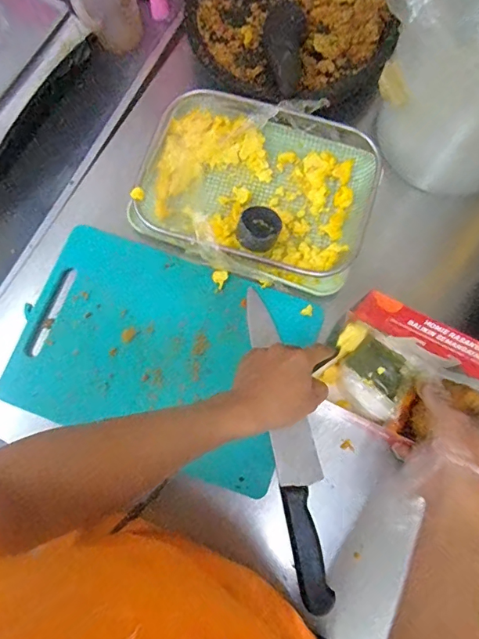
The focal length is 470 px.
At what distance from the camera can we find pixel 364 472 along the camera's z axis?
0.54 m

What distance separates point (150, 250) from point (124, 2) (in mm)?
374

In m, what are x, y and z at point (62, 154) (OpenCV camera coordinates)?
(-0.262, -0.243, 0.687)

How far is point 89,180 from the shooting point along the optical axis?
652mm

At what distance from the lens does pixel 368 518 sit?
56.9 centimetres

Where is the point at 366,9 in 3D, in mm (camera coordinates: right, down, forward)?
(177, -431, 647)

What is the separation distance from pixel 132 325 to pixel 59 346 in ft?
0.31

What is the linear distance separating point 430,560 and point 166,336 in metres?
0.37

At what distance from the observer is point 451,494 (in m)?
0.40

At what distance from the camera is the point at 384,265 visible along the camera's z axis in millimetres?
801

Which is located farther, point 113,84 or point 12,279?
point 113,84

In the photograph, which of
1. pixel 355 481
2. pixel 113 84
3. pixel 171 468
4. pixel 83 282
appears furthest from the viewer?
pixel 113 84

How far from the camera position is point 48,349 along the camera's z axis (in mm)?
584

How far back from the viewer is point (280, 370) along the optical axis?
0.46 metres

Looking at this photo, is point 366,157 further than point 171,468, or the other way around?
point 366,157

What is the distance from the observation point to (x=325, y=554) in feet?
1.68

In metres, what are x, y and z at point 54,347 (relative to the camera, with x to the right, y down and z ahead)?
(-0.232, 0.035, 0.583)

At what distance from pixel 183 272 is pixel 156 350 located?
106mm

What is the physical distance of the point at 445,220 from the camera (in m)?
0.74

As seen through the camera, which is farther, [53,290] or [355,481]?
[53,290]

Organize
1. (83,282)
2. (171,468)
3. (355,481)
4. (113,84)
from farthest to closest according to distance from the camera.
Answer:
(113,84)
(83,282)
(355,481)
(171,468)

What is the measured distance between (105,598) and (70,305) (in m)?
0.41

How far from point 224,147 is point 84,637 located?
568mm
